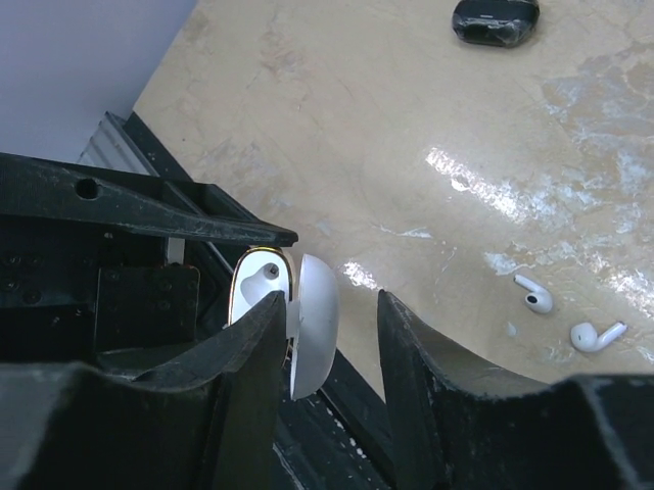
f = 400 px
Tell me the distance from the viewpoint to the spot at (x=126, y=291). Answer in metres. 0.186 metres
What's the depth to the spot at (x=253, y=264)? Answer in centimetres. 15.0 centimetres
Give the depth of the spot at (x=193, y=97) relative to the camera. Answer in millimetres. 520 millimetres
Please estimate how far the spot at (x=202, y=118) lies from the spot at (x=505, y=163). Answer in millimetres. 369 millimetres
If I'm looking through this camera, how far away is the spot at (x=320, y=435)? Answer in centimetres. 33.6 centimetres
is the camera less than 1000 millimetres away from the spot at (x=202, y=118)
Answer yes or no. yes
